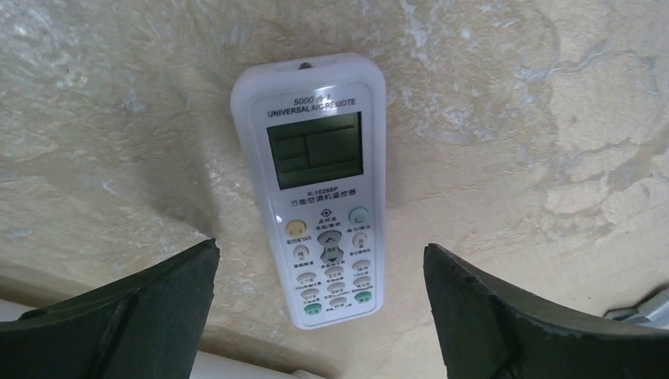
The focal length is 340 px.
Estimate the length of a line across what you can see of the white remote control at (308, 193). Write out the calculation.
Physical size ≈ 4.8 cm
Edges: (257, 201), (384, 182)
Size in pixels = √((384 - 257)² + (201 - 182)²) = 128 px
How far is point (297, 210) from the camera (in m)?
0.13
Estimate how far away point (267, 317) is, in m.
0.20
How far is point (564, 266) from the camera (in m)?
0.23
